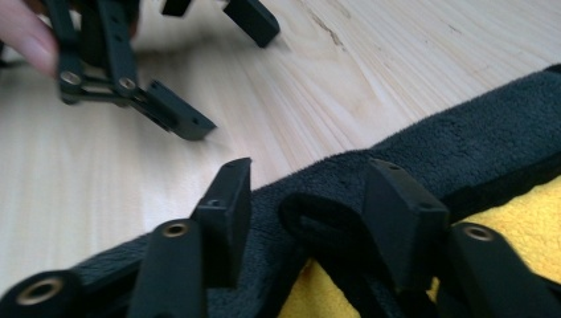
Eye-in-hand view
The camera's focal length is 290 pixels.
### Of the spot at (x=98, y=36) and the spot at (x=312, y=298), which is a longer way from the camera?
That's the spot at (x=98, y=36).

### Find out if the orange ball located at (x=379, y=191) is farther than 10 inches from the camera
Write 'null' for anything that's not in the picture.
null

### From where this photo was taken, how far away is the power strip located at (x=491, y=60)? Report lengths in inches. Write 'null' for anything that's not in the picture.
null

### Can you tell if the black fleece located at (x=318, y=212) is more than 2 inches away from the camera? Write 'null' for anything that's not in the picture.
yes

